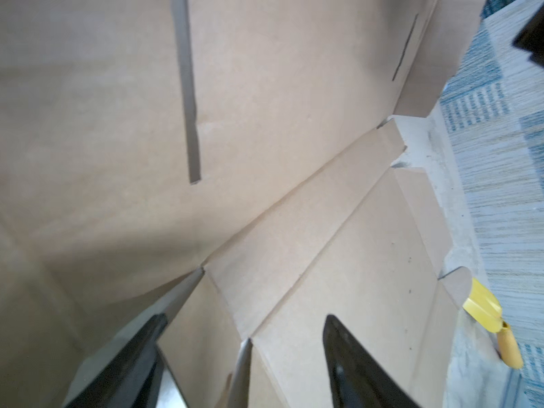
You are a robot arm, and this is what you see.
Distance of the paper box at <283, 105> from camera < 21 centimetres? Answer yes or no. yes
How far does the camera sit from the surface at <307, 93> in centimetres? A rough figure will do. 14 centimetres
From where this photo was taken, how far away is the surface at <5, 77> in centimetres? A rough figure will do. 5 centimetres
